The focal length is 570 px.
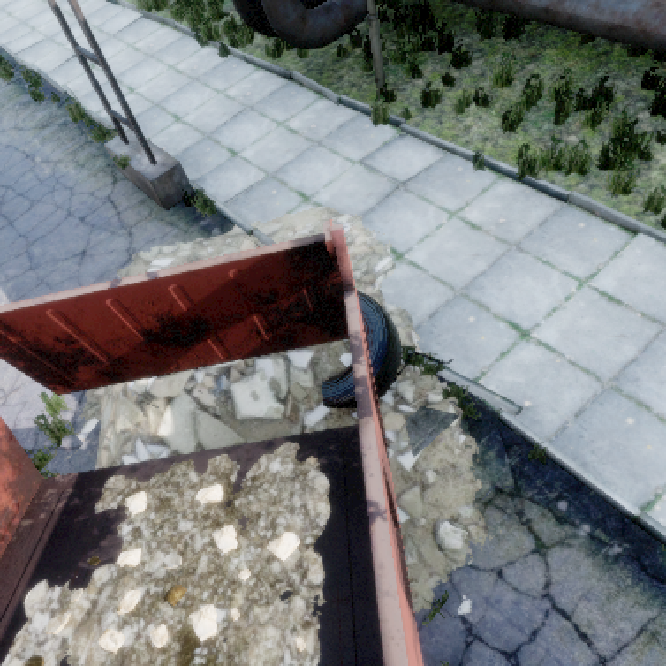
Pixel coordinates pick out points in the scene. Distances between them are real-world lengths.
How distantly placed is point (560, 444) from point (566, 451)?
86 mm

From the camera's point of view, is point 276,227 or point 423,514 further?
point 276,227

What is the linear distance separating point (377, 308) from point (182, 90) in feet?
26.7

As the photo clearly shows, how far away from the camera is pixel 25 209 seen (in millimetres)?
10193

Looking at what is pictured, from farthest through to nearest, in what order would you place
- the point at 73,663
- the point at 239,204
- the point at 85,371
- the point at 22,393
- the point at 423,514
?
the point at 239,204, the point at 22,393, the point at 423,514, the point at 85,371, the point at 73,663

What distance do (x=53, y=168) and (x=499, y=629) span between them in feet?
35.4

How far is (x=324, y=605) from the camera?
10.6ft

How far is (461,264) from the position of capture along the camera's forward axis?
7406mm

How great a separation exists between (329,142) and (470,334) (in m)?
4.64

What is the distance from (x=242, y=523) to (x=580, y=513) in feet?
10.5

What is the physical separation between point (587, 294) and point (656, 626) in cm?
358

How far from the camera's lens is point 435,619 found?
4.85 m

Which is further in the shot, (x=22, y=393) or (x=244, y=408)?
(x=22, y=393)

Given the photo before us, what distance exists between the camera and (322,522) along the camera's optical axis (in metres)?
3.73

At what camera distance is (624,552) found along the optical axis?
16.2 feet

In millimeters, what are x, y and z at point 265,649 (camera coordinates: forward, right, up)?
(3026, -380, -1779)

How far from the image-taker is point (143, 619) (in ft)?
10.9

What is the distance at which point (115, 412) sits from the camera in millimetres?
6299

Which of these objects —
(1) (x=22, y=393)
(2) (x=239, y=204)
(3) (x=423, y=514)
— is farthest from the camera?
(2) (x=239, y=204)

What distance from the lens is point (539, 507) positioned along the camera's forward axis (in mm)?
5312

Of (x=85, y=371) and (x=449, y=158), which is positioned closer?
(x=85, y=371)

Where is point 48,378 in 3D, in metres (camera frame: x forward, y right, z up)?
(5.04, -2.62, -0.43)

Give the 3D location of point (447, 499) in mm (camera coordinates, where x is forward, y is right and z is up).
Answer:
(5447, 1101, -1629)
